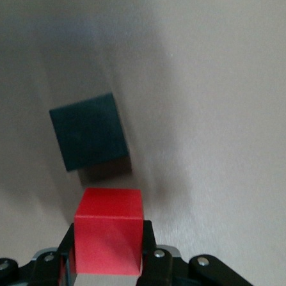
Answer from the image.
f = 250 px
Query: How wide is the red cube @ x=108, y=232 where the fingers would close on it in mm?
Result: 34 millimeters
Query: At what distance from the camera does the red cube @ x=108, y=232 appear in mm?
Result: 119 millimeters
